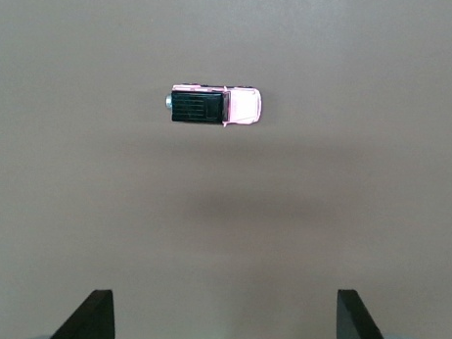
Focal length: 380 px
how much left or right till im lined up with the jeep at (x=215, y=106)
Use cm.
Laterally, the jeep at (x=215, y=106) lies away from the gripper tips by 3.8 centimetres to the left.
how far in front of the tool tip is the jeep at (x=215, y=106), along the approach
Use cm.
Looking down the gripper's axis, the fingertips are behind the jeep at (x=215, y=106) by 36.3 centimetres.
